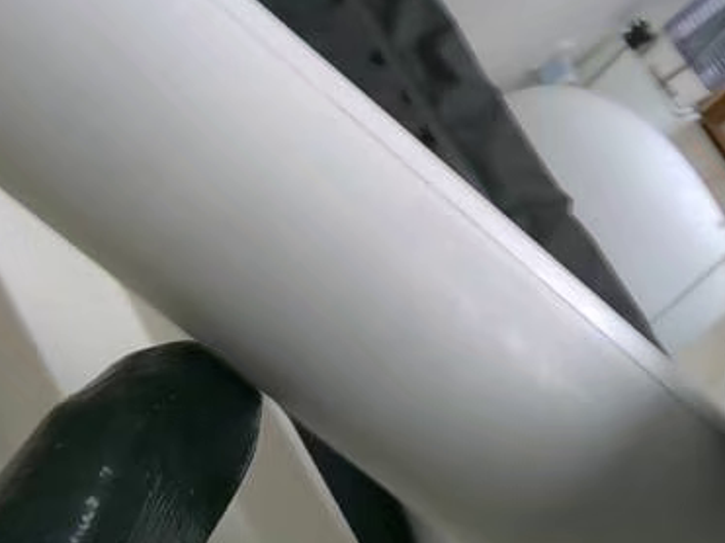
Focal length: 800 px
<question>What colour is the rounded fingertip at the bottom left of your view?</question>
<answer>It is black.</answer>
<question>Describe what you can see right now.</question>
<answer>A smooth, pale bar runs diagonally across my view close to the camera, with dark rounded gripper parts below it, a dark grey piece behind it, and a blurry room with a white rounded surface in the background.</answer>
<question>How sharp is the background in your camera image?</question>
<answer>Blurry and out of focus.</answer>
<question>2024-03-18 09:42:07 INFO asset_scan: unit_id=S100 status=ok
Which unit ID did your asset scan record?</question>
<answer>The recorded unit ID is S100.</answer>
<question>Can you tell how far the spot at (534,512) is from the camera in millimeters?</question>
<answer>Close to 81 millimetres.</answer>
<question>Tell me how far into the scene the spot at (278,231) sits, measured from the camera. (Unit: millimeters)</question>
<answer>About 77 millimetres.</answer>
